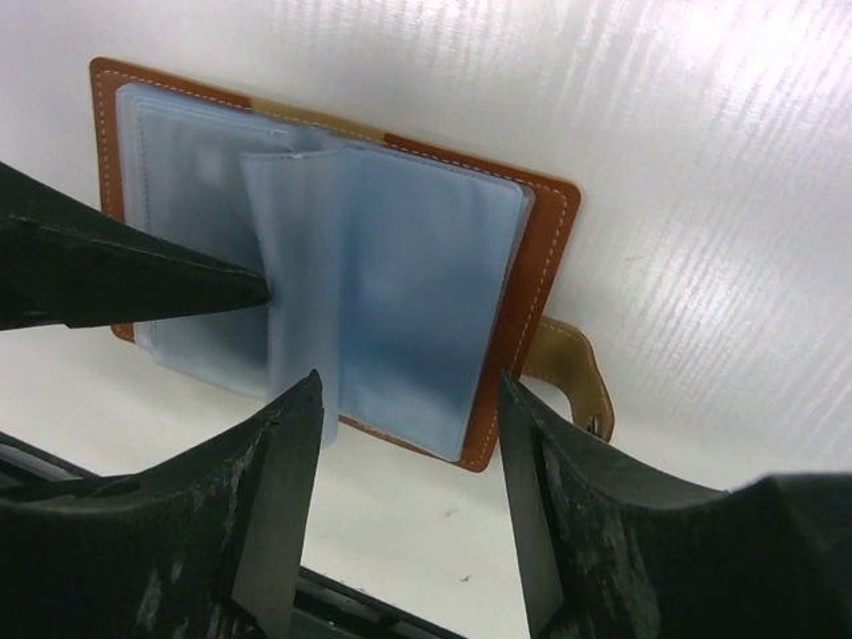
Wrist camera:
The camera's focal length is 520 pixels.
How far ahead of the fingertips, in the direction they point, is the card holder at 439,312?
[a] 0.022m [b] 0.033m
a
